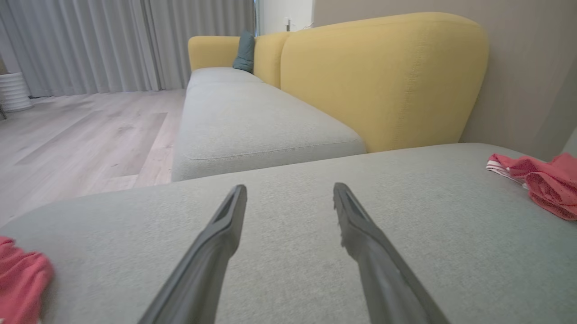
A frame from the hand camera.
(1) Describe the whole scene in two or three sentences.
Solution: Two dark gripper fingers reach over a grey padded surface, with a crumpled reddish cloth near each side of the photo. Beyond it is a long sofa with a grey seat, a yellow back and a dark teal cushion. Grey curtains hang at the far end of the room above a pale wood floor.
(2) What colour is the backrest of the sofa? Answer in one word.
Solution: Yellow
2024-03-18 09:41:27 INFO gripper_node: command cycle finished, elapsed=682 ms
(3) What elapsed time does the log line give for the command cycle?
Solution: The log line gives an elapsed time of 682 ms.
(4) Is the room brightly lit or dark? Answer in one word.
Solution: Bright
(5) how far away is the spot at (144, 161) from the camera in this shot
[metres] Roughly is fine.
Solution: 1.2 metres.
